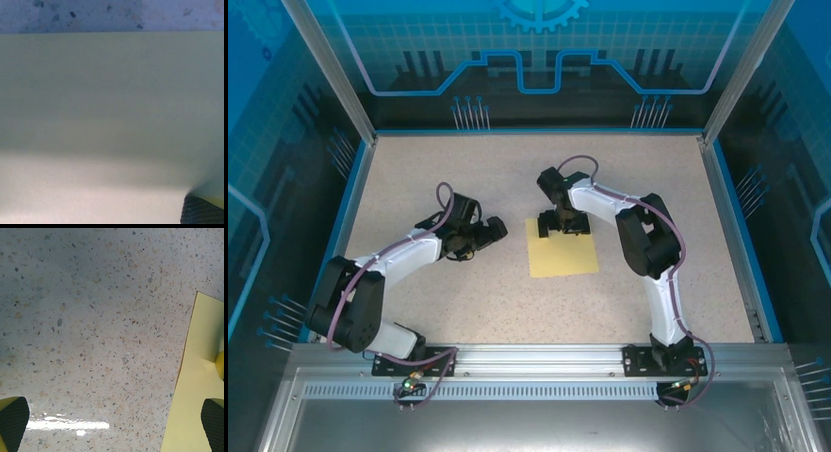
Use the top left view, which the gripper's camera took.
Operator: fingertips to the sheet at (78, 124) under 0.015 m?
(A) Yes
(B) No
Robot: (B) No
